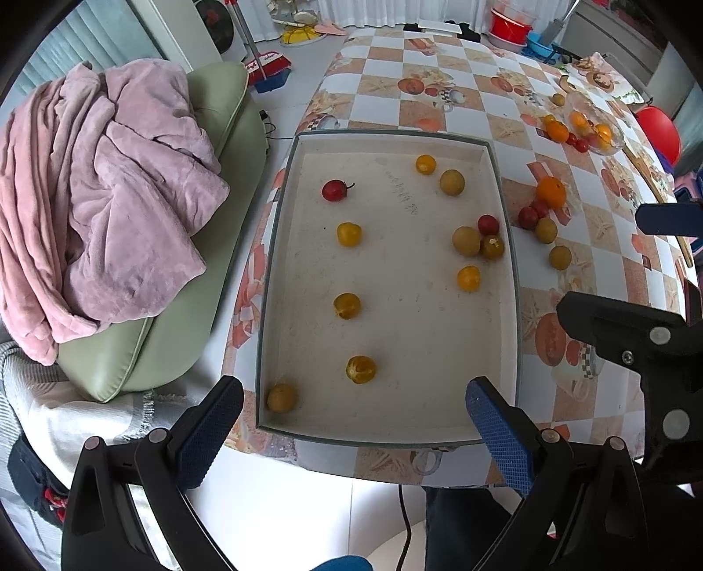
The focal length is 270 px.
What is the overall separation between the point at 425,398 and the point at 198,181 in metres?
0.501

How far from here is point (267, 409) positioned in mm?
205

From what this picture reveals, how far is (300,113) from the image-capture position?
41.81 inches

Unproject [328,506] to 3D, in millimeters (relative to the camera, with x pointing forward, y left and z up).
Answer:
(672, 80, -652)

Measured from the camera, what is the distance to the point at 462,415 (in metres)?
0.207

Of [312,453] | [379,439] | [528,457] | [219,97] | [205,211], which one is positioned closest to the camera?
[528,457]

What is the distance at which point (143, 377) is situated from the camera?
0.472 metres

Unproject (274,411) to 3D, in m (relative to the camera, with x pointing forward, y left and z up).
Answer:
(0.203, 0.065, -0.091)

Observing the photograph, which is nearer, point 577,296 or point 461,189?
point 577,296

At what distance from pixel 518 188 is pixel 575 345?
0.187 meters

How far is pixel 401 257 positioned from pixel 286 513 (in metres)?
0.901

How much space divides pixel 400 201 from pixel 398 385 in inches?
6.84

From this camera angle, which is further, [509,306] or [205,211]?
[205,211]

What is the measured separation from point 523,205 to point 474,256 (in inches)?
4.00

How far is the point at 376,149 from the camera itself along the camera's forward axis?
267 mm

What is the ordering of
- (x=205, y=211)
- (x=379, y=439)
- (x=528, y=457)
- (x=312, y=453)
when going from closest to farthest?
(x=528, y=457) → (x=379, y=439) → (x=312, y=453) → (x=205, y=211)

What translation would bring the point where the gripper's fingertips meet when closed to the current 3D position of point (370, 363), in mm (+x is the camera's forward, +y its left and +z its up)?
(79, -13, -15)

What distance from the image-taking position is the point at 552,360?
0.210 m

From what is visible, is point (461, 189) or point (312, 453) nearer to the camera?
point (312, 453)

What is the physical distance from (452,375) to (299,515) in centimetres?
82.8

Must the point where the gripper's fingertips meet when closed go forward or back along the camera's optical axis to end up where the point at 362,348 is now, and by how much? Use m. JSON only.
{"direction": "forward", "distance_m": 0.096}

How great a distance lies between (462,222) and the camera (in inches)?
9.65

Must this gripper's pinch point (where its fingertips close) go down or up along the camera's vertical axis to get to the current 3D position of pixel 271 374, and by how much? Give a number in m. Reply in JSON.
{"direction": "down", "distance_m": 0.030}

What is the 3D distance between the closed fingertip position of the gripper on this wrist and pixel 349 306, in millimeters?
91

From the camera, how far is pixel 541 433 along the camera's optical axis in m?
0.062

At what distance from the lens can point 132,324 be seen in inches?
16.01

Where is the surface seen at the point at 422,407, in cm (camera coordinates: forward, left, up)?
(21.1, -5.8, -9.0)
